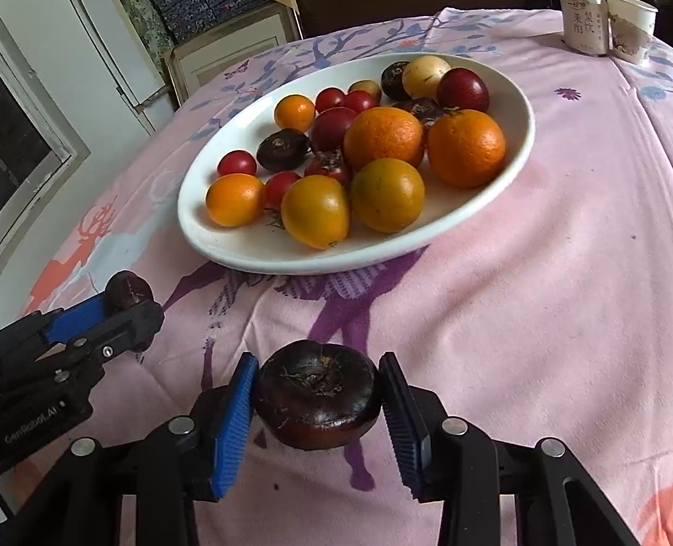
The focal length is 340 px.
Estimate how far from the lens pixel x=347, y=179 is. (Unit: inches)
About 7.2 inches.
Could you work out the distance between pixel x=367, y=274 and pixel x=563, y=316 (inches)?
About 4.0 inches.
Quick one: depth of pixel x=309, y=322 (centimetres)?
About 17.0 centimetres.
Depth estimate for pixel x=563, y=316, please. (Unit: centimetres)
About 12.7 centimetres.
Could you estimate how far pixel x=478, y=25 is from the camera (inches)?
About 14.9 inches.
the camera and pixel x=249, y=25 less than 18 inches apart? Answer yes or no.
No.
